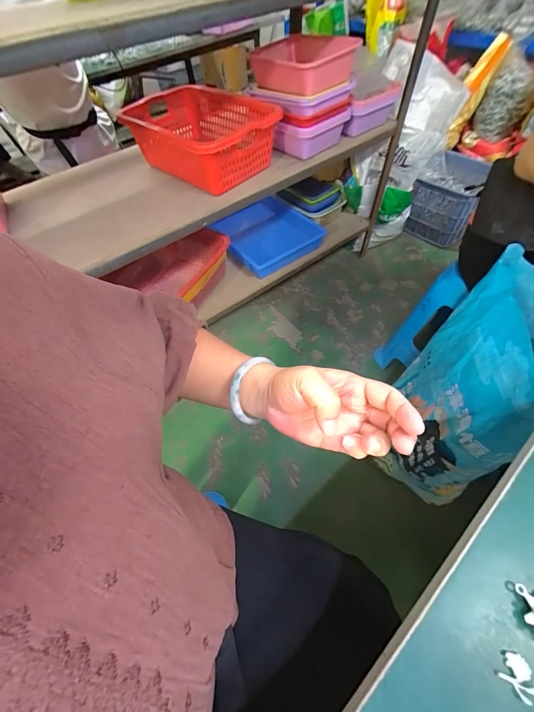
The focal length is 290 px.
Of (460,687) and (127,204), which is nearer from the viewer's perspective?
(460,687)

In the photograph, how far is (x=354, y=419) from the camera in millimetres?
248

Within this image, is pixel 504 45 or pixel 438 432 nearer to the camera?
pixel 438 432

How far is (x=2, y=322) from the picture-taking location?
144mm

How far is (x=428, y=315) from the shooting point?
2.913 ft

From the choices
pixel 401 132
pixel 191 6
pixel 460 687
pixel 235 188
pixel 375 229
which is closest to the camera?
pixel 460 687

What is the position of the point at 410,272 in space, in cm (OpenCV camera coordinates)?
(70.5, -40.9, 140.8)

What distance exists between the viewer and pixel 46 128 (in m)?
1.003

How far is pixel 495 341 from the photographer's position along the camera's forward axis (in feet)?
1.536

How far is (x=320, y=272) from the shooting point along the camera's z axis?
1500mm

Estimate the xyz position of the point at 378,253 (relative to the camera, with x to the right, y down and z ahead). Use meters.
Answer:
(0.611, -0.561, 1.562)

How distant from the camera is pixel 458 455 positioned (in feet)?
1.737

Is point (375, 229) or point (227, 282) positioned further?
point (375, 229)

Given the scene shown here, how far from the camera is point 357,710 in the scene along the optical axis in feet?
0.656

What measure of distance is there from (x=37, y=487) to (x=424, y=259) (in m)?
1.746

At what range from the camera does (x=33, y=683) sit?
0.112 m

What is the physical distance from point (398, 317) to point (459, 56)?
189.2 centimetres

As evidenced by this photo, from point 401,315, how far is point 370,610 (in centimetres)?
112.2

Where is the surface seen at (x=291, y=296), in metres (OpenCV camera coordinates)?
(0.119, -0.293, 1.418)

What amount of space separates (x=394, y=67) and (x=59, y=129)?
3.925 feet

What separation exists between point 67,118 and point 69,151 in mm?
117

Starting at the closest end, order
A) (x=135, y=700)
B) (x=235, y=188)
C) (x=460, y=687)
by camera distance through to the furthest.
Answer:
(x=135, y=700)
(x=460, y=687)
(x=235, y=188)

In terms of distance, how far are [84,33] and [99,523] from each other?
2.301 ft
